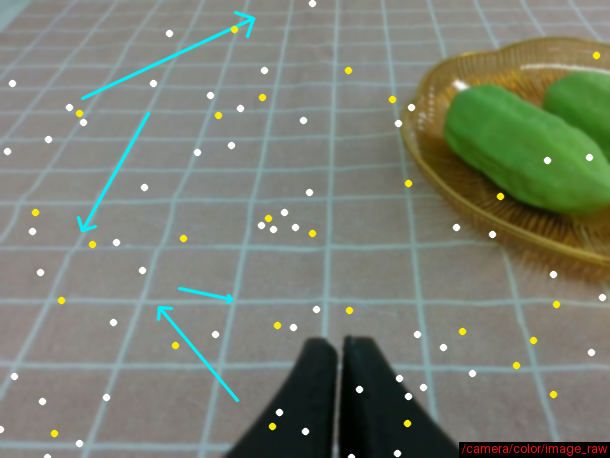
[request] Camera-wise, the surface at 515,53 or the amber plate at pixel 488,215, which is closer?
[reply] the amber plate at pixel 488,215
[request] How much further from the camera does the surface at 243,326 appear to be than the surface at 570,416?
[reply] 47 millimeters
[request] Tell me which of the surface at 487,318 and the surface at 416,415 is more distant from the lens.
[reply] the surface at 487,318
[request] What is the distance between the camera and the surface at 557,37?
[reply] 410 millimeters
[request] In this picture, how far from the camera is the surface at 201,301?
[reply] 293 millimeters
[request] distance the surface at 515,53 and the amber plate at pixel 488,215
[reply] 193 millimeters
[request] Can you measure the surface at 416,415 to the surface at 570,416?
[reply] 183 millimeters
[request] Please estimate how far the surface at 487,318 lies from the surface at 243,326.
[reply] 118 millimeters
